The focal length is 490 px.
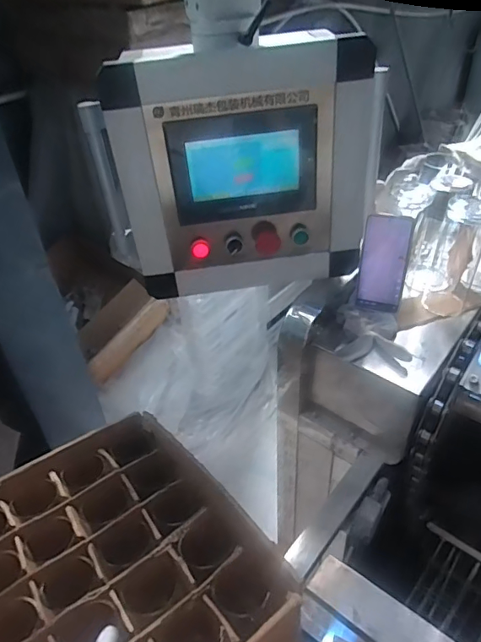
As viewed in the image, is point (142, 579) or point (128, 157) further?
point (128, 157)

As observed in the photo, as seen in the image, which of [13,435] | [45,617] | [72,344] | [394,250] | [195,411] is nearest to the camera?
[45,617]

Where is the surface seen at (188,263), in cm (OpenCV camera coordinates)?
(-8.3, -9.1, 77.4)

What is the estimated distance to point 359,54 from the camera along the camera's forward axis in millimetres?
623

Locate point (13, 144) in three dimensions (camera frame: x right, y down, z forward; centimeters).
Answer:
(-82.7, -64.3, 176.8)

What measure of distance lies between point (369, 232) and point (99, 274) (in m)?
1.392

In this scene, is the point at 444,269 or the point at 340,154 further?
the point at 444,269

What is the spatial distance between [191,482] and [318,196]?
456mm

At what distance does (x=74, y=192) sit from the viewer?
1.806m

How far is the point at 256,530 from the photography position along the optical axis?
1.901ft

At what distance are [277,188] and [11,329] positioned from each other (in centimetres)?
72.1

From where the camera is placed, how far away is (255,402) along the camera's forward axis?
2.075 meters

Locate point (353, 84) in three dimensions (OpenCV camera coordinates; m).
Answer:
(0.149, -0.313, 0.643)

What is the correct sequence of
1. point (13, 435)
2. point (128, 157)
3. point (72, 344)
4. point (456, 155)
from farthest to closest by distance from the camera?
point (13, 435), point (72, 344), point (456, 155), point (128, 157)

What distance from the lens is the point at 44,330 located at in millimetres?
1165

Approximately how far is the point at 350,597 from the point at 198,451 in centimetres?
138.2

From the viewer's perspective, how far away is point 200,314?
188.2 cm

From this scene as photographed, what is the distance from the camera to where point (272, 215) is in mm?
757

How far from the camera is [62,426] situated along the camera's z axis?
1320 millimetres

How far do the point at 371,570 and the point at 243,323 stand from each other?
1115 millimetres

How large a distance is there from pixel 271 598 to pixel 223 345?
1555mm

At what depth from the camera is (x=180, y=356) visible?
1805 millimetres
